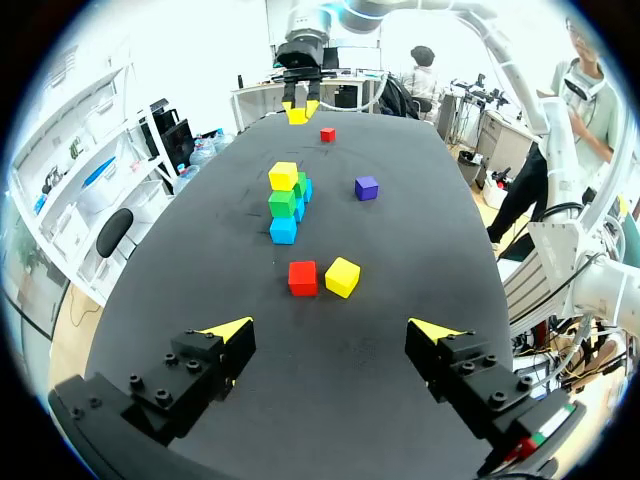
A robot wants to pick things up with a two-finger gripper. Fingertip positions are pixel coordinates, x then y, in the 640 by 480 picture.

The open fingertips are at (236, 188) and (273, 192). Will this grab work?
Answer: No

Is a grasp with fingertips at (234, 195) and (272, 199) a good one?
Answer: No

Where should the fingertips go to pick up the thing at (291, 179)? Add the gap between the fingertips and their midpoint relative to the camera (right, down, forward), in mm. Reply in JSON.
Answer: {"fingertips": [[260, 187], [313, 184]], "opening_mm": 81, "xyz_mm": [-64, -87, 297]}

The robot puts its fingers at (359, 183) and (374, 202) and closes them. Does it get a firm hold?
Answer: Yes

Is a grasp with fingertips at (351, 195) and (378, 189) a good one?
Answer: Yes

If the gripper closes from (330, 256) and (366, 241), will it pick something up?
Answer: No

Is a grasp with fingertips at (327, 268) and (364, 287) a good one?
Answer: Yes

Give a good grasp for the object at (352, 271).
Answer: [[324, 271], [361, 291]]

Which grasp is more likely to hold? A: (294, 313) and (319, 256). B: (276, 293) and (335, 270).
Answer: A

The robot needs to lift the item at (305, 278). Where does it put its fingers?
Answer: [[284, 298], [324, 267]]

